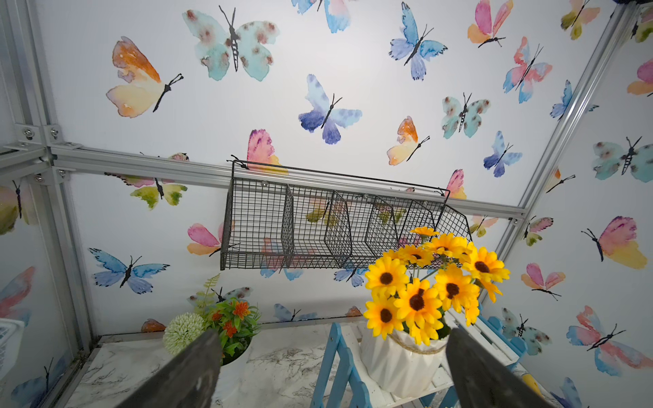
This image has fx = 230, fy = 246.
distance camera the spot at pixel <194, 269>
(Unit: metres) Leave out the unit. 0.545
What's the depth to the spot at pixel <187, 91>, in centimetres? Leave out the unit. 41.1
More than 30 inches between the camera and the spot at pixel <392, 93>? No
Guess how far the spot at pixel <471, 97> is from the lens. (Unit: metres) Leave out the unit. 0.581
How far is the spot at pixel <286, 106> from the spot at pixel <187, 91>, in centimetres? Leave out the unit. 17.7
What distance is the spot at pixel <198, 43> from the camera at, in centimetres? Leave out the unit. 39.1
